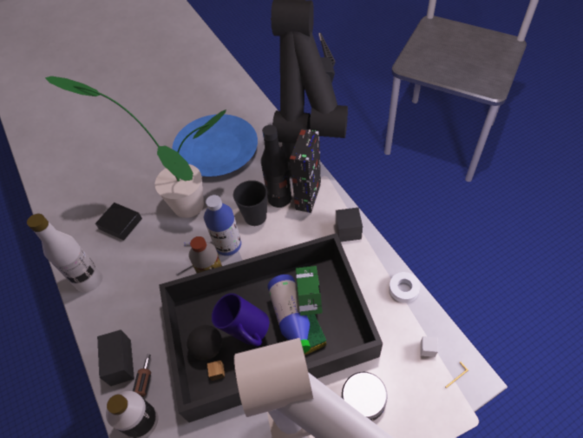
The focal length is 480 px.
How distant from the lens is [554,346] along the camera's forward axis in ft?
5.306

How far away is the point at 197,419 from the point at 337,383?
268 mm

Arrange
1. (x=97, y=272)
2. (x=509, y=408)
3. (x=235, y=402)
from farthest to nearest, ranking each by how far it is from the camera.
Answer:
(x=509, y=408) → (x=97, y=272) → (x=235, y=402)

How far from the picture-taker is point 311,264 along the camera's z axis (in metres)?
1.076

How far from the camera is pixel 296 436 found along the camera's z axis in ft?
2.484

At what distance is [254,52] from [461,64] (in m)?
1.258

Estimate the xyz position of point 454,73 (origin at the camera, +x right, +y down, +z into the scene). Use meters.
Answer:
(0.614, -0.548, 1.778)

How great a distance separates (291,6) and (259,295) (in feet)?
1.996

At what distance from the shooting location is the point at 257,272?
1.047 meters

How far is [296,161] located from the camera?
1019 mm

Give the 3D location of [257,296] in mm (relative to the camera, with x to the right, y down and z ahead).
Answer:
(-72, 166, 1041)

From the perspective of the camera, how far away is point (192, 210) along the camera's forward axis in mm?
1157

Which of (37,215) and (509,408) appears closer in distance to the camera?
(37,215)

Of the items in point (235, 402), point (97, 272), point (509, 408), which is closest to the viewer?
point (235, 402)

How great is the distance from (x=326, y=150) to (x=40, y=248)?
1.261 meters

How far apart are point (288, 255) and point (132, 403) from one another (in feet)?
1.314

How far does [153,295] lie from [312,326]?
358 millimetres

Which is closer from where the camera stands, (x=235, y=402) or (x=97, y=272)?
(x=235, y=402)

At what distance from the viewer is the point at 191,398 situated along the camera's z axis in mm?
930

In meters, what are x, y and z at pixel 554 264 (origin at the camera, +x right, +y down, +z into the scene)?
(1.019, 0.177, 1.796)

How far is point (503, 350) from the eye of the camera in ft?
5.329

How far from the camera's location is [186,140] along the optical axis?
1313 millimetres

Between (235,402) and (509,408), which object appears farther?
(509,408)
